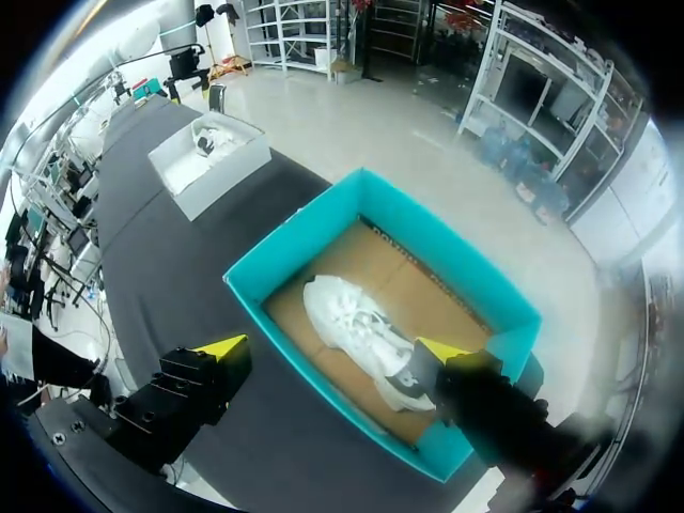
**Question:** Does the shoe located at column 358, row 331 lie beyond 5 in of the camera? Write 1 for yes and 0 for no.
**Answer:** 1

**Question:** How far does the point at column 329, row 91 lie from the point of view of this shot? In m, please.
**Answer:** 2.383 m.

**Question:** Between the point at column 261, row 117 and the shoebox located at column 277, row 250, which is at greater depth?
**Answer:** The point at column 261, row 117.

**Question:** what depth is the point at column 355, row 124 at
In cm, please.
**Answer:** 197.4 cm.

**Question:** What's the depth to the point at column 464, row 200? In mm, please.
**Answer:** 1539 mm.

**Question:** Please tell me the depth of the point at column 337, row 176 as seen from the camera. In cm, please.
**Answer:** 162.8 cm.

